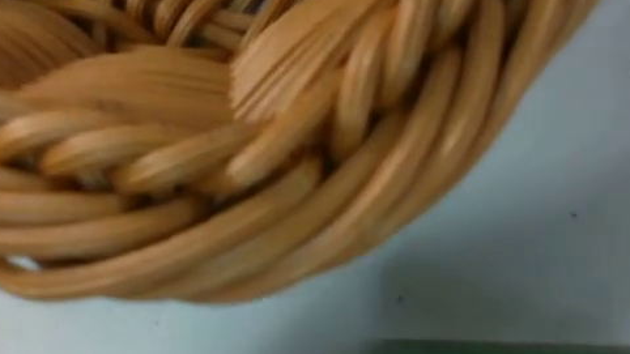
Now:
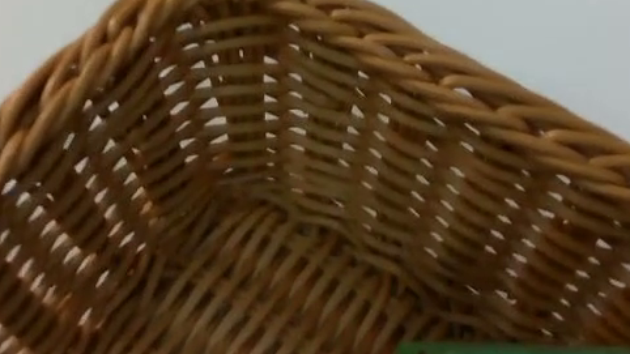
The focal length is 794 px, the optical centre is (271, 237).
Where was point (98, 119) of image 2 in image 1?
out of view
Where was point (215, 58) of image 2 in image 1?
out of view
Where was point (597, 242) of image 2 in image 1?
out of view
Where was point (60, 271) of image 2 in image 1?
out of view
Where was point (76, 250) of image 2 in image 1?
out of view
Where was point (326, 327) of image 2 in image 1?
out of view
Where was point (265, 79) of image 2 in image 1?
out of view
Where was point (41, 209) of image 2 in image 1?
out of view
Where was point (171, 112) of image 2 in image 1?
out of view
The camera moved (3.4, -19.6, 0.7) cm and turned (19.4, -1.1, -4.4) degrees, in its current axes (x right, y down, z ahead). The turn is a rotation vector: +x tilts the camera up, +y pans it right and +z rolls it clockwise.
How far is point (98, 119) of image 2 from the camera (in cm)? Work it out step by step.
In image 1: out of view, so can't triangulate
Estimated depth ~ 18.7 cm
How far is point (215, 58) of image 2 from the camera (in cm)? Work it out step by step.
In image 1: out of view, so can't triangulate
Estimated depth ~ 20.3 cm
